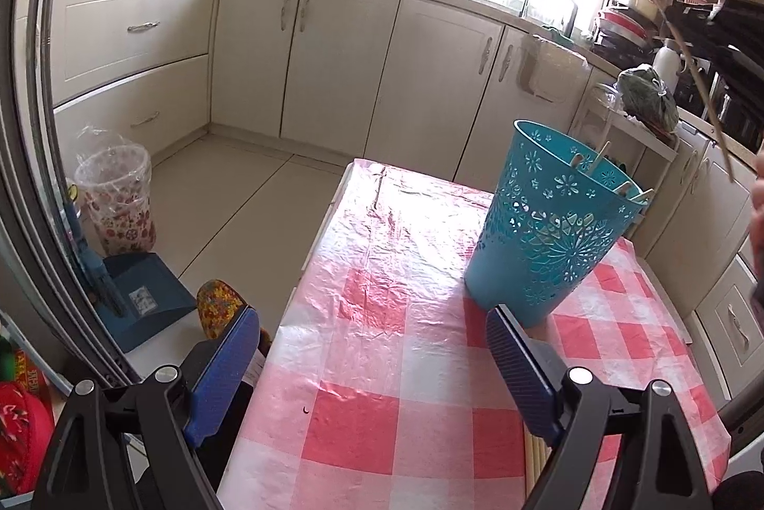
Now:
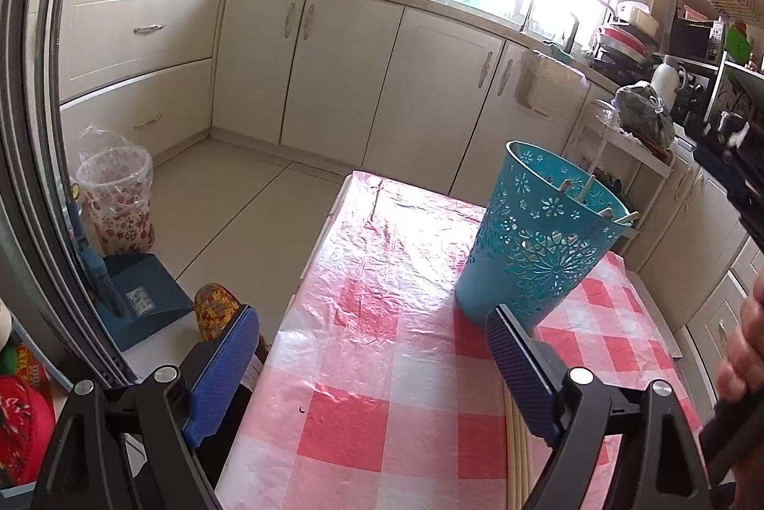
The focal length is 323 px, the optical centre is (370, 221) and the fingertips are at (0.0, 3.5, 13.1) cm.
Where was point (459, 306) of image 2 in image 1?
[469, 294]
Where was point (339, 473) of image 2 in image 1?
[348, 477]
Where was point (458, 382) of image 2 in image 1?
[471, 374]
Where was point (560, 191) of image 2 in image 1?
[573, 168]
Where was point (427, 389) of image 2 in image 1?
[438, 383]
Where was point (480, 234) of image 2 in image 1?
[490, 217]
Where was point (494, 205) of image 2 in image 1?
[503, 186]
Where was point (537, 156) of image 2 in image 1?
[545, 136]
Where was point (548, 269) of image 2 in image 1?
[563, 253]
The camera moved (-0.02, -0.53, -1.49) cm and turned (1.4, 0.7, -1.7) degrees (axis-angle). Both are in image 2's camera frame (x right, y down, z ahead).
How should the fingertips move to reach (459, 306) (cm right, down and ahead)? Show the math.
In image 1: (469, 294)
Lens distortion: small
With the camera's turn undone = (469, 294) rotated by (-1.4, -0.7, 1.7) degrees = (463, 305)
Disparity in x = 463 − 459 = 4 px, too small to triangulate
Depth by eye ≈ 31.0 cm
Right of the camera ≈ 8.9 cm
Down from the camera ≈ 8.5 cm
From the fingertips = (right, down, depth) − fingertips = (8.9, 8.5, 31.0) − (0.0, 3.5, 13.1) = (8.9, 5.0, 17.9) cm
Would closing now pinch that exact spot? no
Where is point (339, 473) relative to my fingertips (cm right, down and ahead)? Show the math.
In image 1: (348, 477)
Lens distortion: too large to triangulate
Depth by eye ≈ 15.4 cm
Right of the camera ≈ -2.0 cm
Down from the camera ≈ 15.6 cm
From the fingertips = (right, down, depth) − fingertips = (-2.0, 15.6, 15.4) − (0.0, 3.5, 13.1) = (-2.0, 12.1, 2.3) cm
Would closing now pinch that exact spot? no
